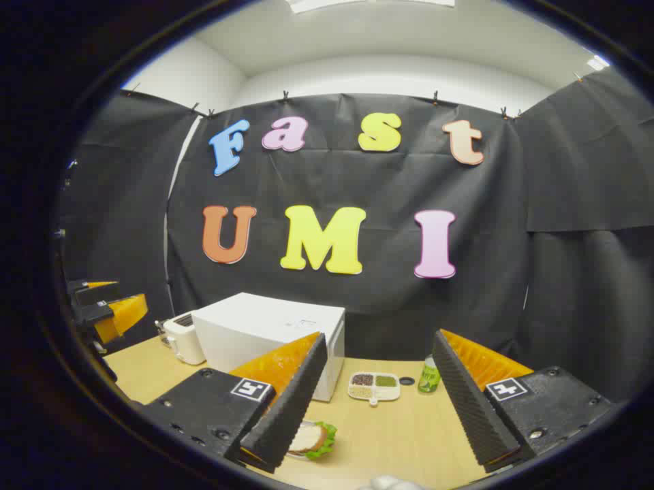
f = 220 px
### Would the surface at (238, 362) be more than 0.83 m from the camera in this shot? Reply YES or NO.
NO

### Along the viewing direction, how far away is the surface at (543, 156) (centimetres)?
46.8

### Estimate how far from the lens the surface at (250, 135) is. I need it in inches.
38.9

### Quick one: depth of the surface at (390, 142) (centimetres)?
83.6

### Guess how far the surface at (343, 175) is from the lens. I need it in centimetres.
89.2

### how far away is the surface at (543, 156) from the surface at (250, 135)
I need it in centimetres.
141.3

